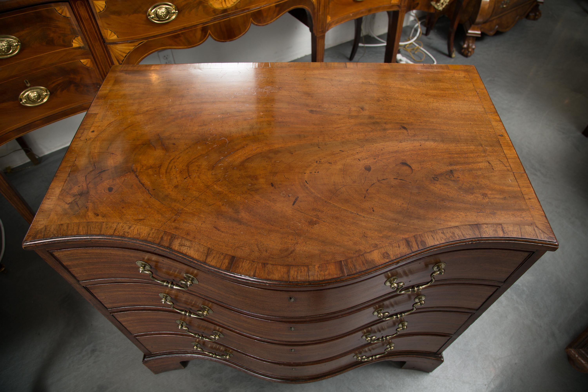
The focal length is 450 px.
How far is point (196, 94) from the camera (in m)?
1.084
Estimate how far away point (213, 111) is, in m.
1.044
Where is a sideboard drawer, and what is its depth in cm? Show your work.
Pixel: (291, 300)
Endpoints: (52, 251), (503, 279)
Apparent span = √((503 − 52)² + (279 − 251)²) = 452 px
Physical span ≈ 92.0 cm
Distance from the camera = focal length × physical span ÷ apparent span = 450 × 92.0 ÷ 452 = 91.6 cm
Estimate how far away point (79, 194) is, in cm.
88.1
